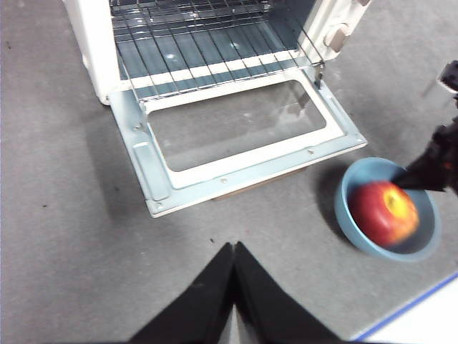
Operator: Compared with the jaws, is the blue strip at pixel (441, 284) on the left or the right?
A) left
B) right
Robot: B
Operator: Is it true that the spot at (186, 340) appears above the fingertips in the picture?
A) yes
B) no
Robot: B
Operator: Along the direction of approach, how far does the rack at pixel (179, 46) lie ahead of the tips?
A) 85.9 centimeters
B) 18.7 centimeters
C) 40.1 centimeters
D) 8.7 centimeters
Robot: C
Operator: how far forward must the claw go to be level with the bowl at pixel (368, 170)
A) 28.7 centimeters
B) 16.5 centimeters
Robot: A
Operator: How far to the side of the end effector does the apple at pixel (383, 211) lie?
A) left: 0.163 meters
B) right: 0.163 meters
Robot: B
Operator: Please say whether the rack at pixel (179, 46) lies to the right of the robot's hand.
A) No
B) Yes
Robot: A
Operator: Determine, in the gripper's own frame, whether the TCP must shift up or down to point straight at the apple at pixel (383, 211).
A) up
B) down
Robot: B
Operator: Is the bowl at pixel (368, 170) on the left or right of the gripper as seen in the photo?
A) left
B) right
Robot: B
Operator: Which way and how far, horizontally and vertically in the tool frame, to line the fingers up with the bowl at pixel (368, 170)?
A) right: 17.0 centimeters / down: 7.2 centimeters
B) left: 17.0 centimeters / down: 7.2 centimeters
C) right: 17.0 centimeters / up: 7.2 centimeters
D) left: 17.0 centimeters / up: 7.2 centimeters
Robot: A
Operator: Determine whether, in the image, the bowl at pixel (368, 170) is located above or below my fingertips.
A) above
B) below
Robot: A
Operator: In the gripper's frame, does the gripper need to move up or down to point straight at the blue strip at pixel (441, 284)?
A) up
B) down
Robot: B
